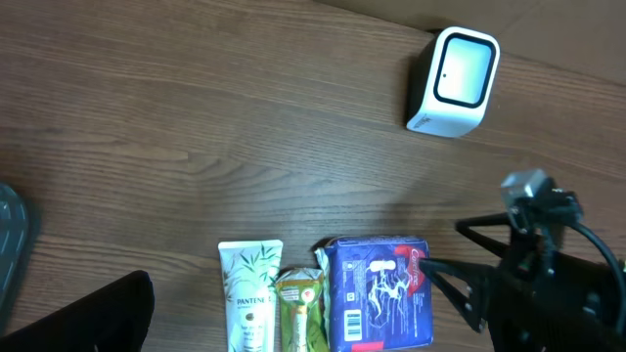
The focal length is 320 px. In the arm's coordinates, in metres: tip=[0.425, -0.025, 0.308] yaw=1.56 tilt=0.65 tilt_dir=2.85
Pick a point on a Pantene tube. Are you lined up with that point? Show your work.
Pantene tube: at (250, 257)
Where the gripper would land if it went straight down: (261, 242)
Error right in the image ≈ -0.013 m
Error up in the image ≈ -0.017 m
Image right, in the arm's axes = (cos(yaw), sin(yaw)) = (cos(1.56), sin(1.56)) = (0.011, 1.000)
Image up, in the arm's axes = (-sin(yaw), cos(yaw)) = (-1.000, 0.011)
Move = error right × image right + error up × image up = -0.013 × (0.011, 1.000) + (-0.017) × (-1.000, 0.011) = (0.017, -0.013) m
New position = tip + move = (0.425, -0.025) + (0.017, -0.013) = (0.442, -0.038) m
Length of the move = √(0.017² + (-0.013)²) = 0.021 m
Lined up (within 0.02 m)? 0.021 ≥ 0.02, so no
